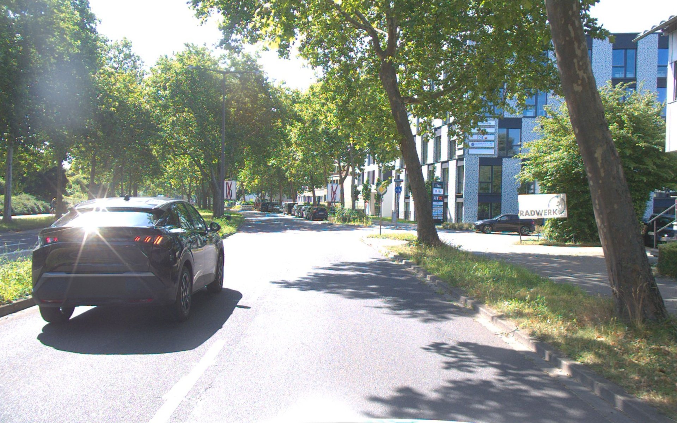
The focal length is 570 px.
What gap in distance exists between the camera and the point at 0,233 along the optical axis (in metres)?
32.4

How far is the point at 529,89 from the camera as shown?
871 inches

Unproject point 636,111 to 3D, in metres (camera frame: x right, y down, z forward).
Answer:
(14.31, -4.52, 27.86)

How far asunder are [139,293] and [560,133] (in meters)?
29.1

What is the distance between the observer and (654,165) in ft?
90.0

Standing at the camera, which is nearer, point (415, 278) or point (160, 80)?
point (415, 278)

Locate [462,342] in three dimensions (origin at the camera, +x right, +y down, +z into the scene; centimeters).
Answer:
(140, 152, 674)

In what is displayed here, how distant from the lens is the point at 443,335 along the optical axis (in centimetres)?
719

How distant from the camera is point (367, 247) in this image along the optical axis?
74.9ft

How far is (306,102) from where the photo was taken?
5223 cm

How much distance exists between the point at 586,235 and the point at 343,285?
22.5 meters

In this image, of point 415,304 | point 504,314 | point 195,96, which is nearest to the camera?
point 504,314

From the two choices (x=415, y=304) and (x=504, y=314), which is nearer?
(x=504, y=314)

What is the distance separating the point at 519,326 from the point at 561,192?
2460 cm

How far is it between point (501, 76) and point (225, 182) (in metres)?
33.3

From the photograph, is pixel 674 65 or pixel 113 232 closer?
pixel 113 232

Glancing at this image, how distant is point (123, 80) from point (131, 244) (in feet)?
149

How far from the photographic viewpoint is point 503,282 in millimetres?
11088

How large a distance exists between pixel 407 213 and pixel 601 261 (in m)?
44.6

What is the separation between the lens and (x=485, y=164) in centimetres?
5649

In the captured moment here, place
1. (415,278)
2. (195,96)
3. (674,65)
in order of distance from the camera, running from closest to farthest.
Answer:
(415,278) < (674,65) < (195,96)

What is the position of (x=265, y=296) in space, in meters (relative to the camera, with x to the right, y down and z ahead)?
(-1.40, 1.50, 10.12)

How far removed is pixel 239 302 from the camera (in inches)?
378
